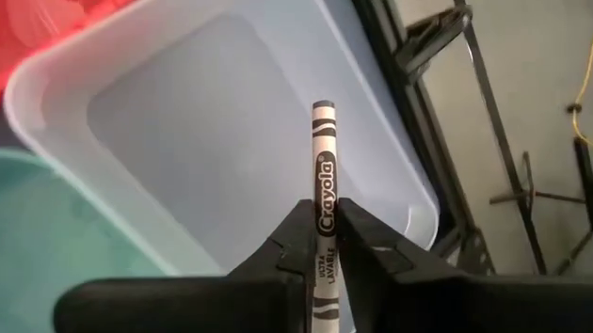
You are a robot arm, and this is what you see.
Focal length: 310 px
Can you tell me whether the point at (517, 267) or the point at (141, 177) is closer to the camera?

The point at (141, 177)

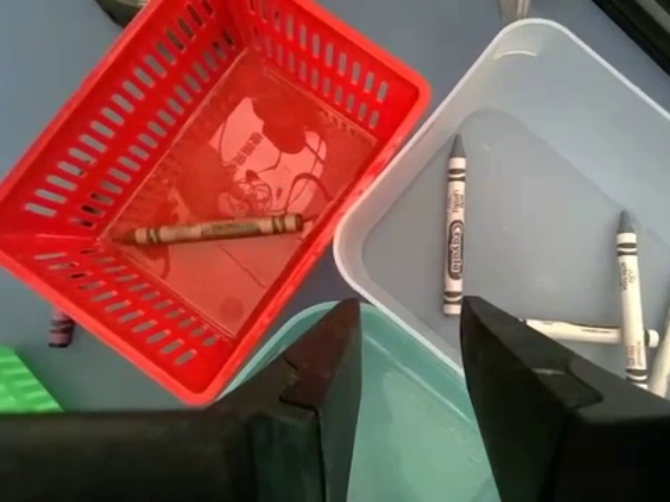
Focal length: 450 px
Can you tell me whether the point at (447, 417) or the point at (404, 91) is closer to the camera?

The point at (404, 91)

